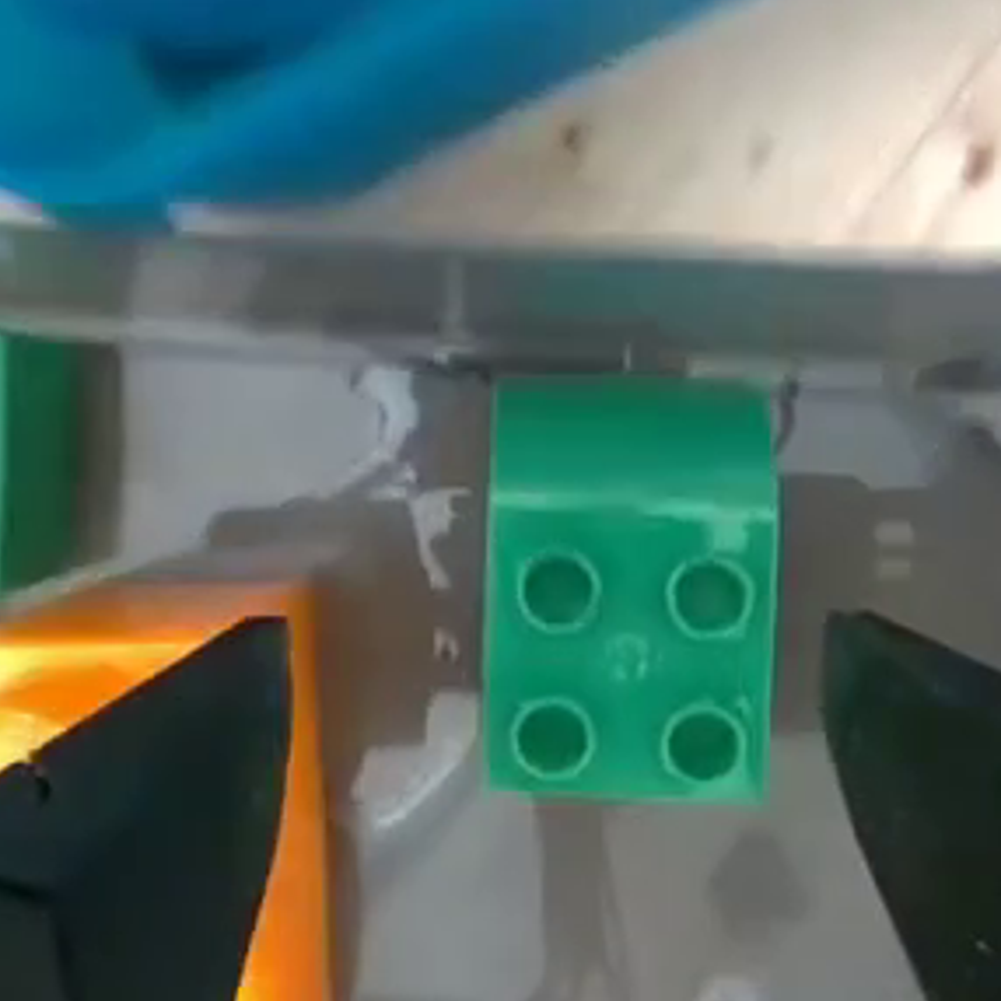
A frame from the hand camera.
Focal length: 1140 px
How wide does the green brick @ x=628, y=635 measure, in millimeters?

For the green brick @ x=628, y=635, the width is 30 mm.

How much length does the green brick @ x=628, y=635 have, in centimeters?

The longest visible dimension of the green brick @ x=628, y=635 is 4.7 cm.

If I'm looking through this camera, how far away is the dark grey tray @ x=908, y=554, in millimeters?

Along the camera's viewing axis, the dark grey tray @ x=908, y=554 is 141 mm out.

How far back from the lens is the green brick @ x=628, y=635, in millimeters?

The camera is separated from the green brick @ x=628, y=635 by 121 mm.

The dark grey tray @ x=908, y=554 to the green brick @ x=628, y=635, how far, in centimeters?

Measured in 3D, the distance from the dark grey tray @ x=908, y=554 to the green brick @ x=628, y=635 is 4.4 cm.

